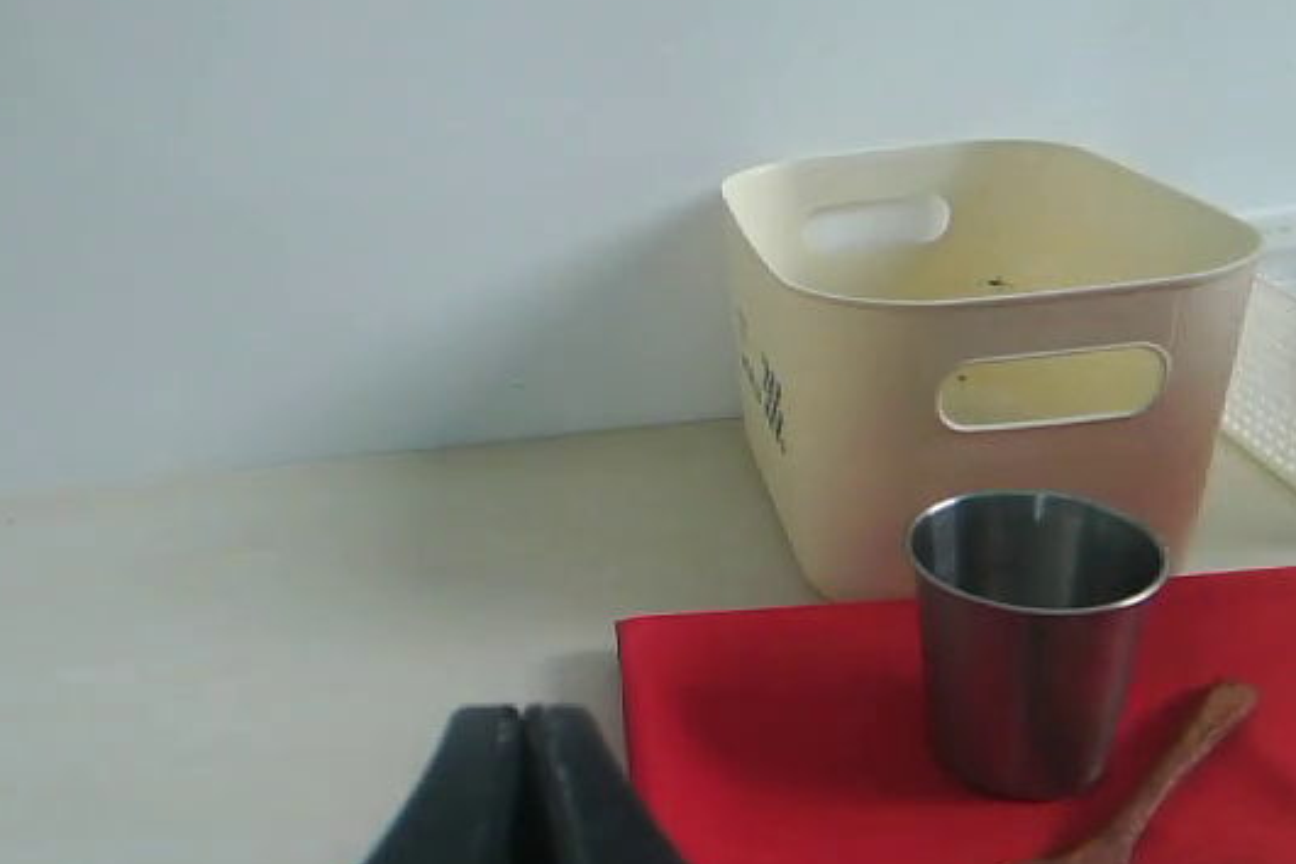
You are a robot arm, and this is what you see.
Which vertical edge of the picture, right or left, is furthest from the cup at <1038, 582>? Left
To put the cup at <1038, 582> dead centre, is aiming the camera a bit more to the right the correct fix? Yes
